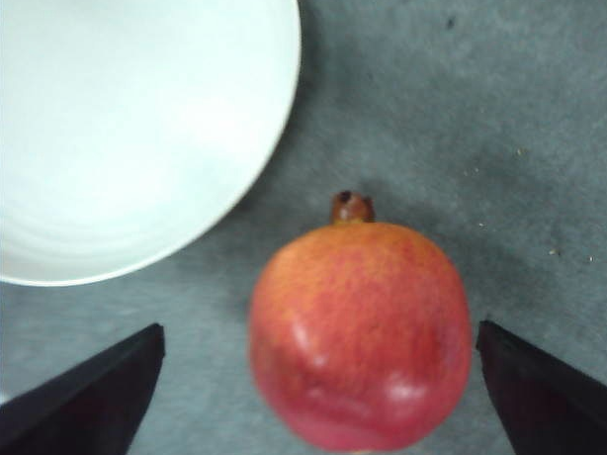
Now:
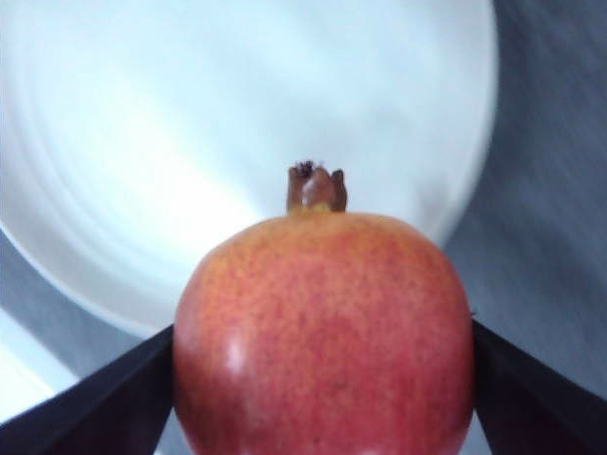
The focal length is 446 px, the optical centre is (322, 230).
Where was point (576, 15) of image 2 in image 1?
out of view
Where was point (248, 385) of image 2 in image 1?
moved
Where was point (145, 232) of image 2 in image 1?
[32, 203]
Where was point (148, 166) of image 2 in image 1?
[31, 146]
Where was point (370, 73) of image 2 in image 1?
[197, 21]
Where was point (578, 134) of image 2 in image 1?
[381, 23]
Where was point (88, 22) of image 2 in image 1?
out of view
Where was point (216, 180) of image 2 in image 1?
[89, 142]
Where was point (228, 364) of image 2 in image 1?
moved
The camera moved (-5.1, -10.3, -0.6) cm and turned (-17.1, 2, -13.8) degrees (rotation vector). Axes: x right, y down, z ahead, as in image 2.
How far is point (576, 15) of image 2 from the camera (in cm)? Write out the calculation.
Match in image 1: out of view, so can't triangulate
Depth ≈ 16.6 cm
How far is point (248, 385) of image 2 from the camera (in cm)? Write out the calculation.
Match in image 1: it moved, so can't triangulate
Depth ≈ 8.3 cm
